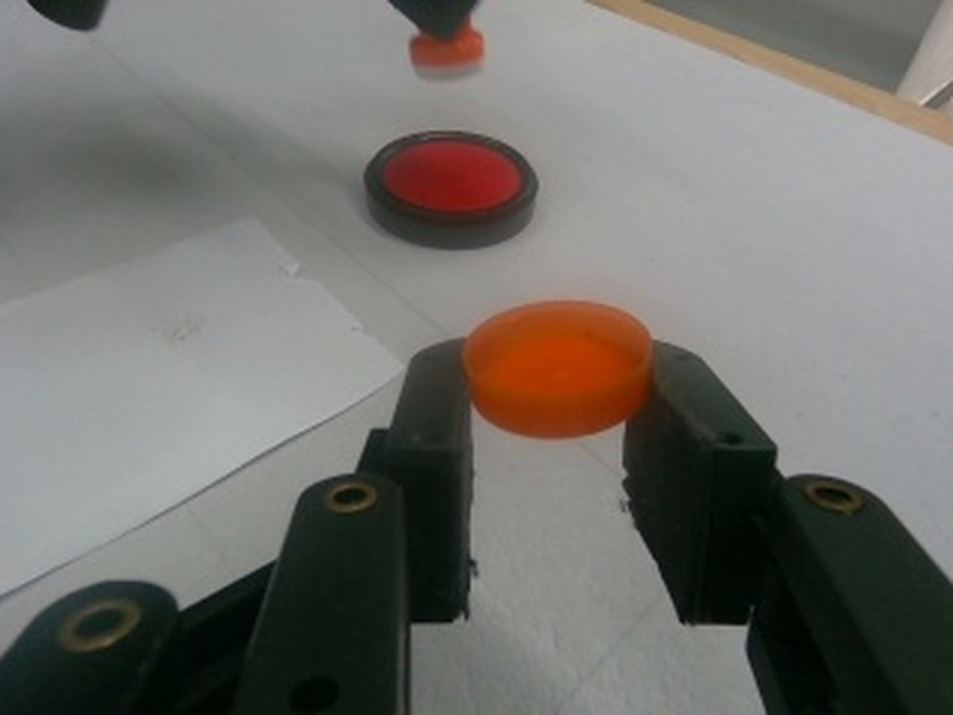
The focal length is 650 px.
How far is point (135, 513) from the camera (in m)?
0.160
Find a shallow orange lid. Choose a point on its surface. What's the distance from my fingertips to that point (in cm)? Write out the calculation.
Where the fingertips would meet: at (544, 394), depth ~ 11.2 cm
Shallow orange lid: at (558, 367), depth ~ 10.2 cm
Forward = object depth - fingertip depth = 10.2 - 11.2 = -1.0 cm
Right of the fingertips ~ 0.1 cm
Down from the fingertips ~ -0.5 cm
Distance = sqrt(forward**2 + right**2 + down**2) = sqrt((-1.0)**2 + 0.1**2 + (-0.5)**2) = 1.1 cm
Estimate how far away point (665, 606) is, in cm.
15.3
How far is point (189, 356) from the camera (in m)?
0.198
